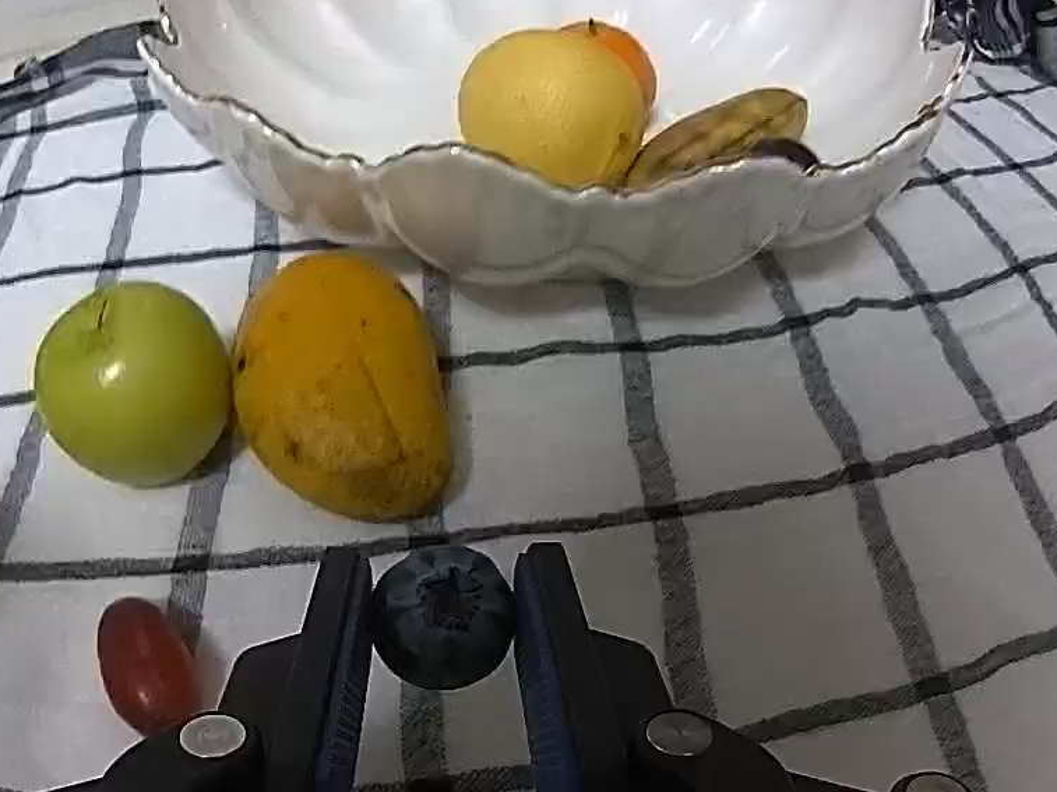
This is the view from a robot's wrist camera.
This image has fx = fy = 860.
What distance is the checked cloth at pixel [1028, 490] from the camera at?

0.187 meters

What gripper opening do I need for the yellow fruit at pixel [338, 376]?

0.047 meters

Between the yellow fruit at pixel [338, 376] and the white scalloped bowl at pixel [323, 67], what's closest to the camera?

the yellow fruit

